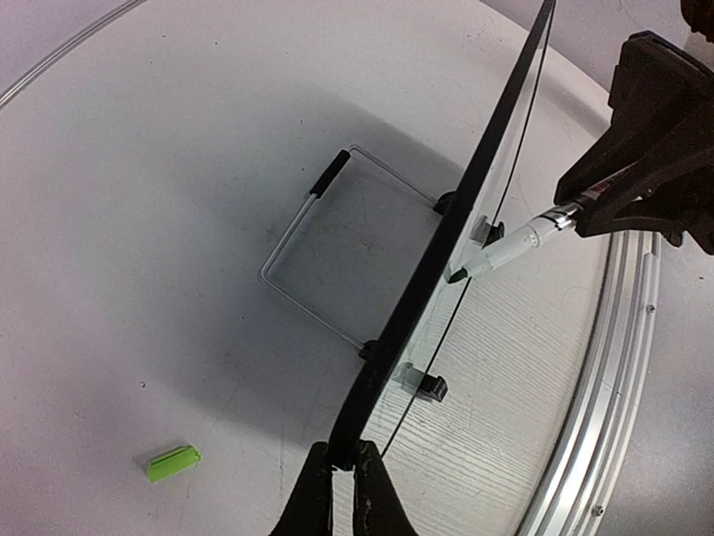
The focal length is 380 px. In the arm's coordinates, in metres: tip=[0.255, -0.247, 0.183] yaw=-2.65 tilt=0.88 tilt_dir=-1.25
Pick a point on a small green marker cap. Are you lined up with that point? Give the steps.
Small green marker cap: pixel (184, 457)
Going straight down, the gripper lands at: (298, 431)
Error right in the picture ≈ -0.083 m
Error up in the picture ≈ -0.026 m
Picture right, in the arm's axes = (cos(yaw), sin(yaw)) = (cos(-2.65), sin(-2.65)) = (-0.882, -0.472)
Picture up, in the arm's axes = (-sin(yaw), cos(yaw)) = (0.472, -0.882)
Move = error right * picture right + error up * picture up = -0.083 * (-0.882, -0.472) + (-0.026) * (0.472, -0.882) = (0.061, 0.062) m
Goal = tip + move = (0.255, -0.247) + (0.061, 0.062) = (0.316, -0.185) m
Distance to move = sqrt(0.061^2 + 0.062^2) = 0.087 m
Lined up (within 0.02 m)? 0.087 >= 0.02, so no
